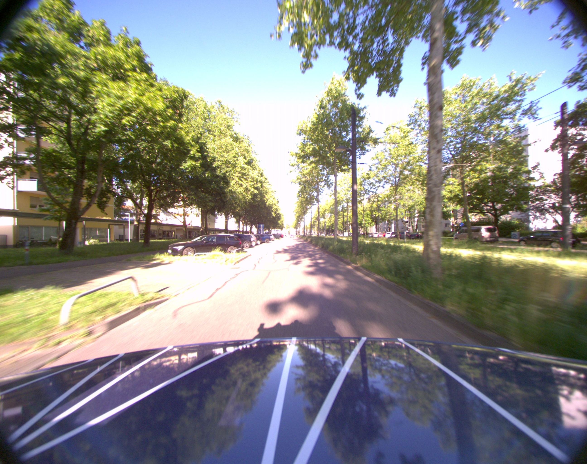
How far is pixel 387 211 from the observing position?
179 ft

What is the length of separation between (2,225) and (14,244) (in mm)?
2270

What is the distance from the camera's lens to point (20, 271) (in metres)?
7.92

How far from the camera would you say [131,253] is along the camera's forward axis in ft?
46.7

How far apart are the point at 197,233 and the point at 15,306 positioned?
60024 millimetres

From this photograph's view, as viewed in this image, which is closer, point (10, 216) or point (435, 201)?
point (435, 201)

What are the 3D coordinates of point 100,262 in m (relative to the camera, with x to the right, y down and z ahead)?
(-9.72, 1.41, 10.34)

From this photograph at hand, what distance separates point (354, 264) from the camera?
9.23 meters

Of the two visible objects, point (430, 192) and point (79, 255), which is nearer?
point (430, 192)

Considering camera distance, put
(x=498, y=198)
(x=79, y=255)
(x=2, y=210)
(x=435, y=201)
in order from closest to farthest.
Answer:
(x=435, y=201) → (x=79, y=255) → (x=2, y=210) → (x=498, y=198)

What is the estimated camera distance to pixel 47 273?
7720mm

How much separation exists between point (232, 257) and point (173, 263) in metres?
3.13

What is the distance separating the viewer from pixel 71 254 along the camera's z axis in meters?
11.7

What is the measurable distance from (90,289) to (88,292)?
1.11ft

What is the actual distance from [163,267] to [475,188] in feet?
110

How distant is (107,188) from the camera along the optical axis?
1832 cm

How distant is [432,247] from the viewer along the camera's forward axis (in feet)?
16.7

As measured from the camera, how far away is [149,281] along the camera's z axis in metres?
6.98

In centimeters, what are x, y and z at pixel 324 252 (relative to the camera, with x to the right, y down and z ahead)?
(238, 147, 1651)

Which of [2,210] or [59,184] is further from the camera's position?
[2,210]

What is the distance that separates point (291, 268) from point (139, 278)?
19.2 feet

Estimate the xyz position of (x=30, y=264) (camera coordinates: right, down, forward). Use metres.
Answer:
(-11.26, 1.29, 8.79)

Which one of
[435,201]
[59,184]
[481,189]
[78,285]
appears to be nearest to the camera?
[435,201]
